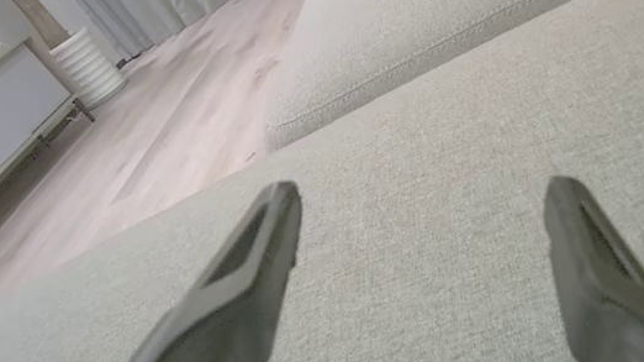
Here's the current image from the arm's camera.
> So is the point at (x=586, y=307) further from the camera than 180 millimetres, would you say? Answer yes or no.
No.
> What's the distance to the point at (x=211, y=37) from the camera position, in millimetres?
3258
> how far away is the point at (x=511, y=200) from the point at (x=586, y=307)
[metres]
0.185
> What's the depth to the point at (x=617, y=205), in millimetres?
221
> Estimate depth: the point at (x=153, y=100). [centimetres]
285.3
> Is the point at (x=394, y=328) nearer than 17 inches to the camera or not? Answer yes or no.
Yes.
